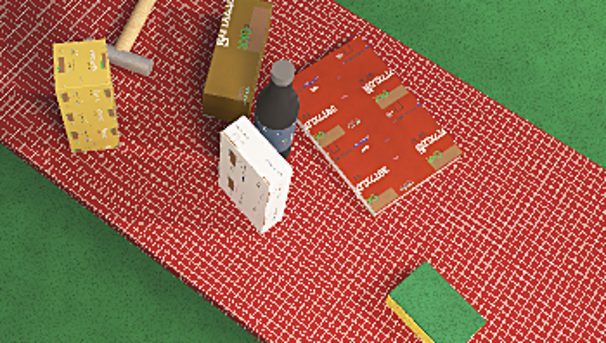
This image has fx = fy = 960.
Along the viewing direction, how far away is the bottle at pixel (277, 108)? Roughly 1.29 m.
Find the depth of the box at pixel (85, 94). Roughly 1.26 m.
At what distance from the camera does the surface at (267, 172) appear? Roughly 1.24 m.
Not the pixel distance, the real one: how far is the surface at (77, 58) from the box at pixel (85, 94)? Roughly 0.05 m.
